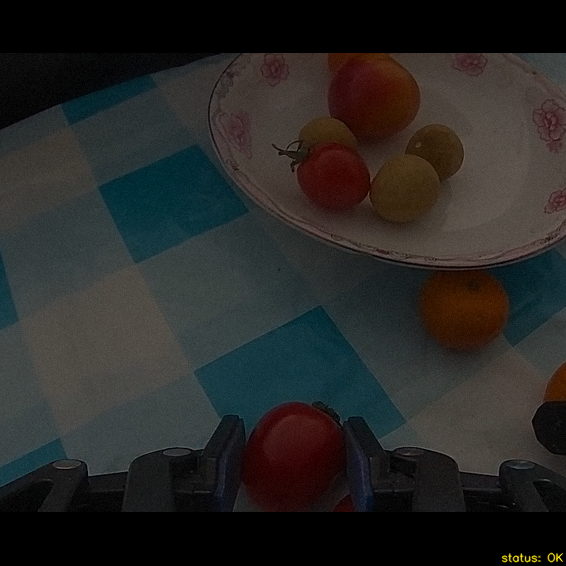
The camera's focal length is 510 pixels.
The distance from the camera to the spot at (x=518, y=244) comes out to 175 mm.
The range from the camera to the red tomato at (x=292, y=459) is 131 mm.
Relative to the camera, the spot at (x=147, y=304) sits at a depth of 191 mm.
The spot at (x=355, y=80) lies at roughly 209 mm from the camera.
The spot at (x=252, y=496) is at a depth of 135 mm.
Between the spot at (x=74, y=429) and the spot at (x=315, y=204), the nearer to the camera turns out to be the spot at (x=74, y=429).
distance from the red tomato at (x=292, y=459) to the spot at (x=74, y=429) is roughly 81 mm
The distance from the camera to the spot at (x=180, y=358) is 179 mm.
